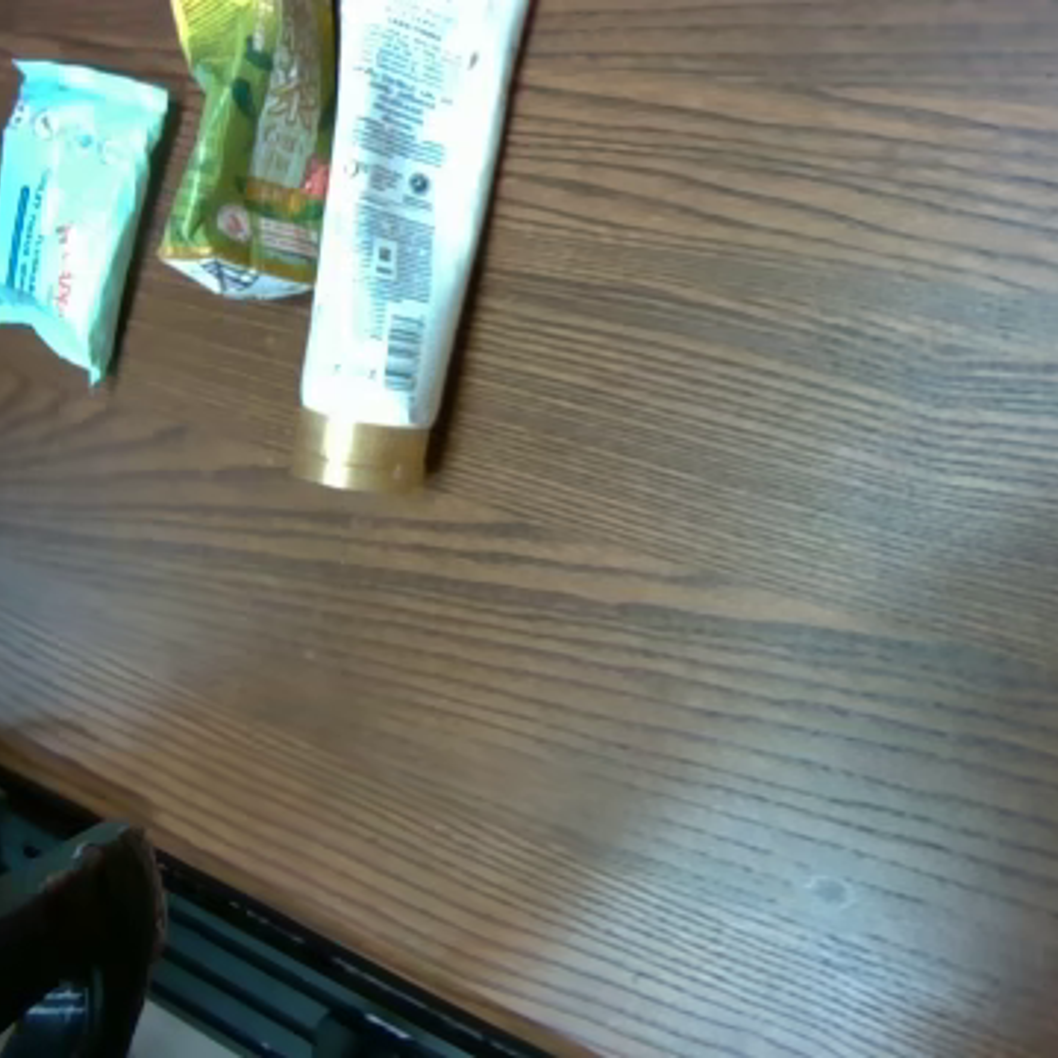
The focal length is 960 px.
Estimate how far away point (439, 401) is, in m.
0.352
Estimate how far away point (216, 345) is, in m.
0.417
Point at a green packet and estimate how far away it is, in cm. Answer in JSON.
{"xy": [227, 221], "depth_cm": 34.8}
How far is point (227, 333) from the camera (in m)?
0.414
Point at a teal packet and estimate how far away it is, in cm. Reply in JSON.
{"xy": [89, 116], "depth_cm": 41.0}
